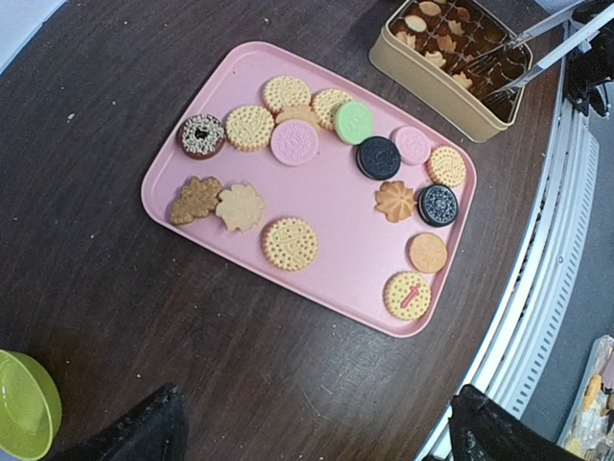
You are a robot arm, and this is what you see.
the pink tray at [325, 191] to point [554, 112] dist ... 42.5 cm.
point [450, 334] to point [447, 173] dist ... 17.5 cm.
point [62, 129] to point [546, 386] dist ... 68.2 cm.
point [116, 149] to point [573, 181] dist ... 61.3 cm.
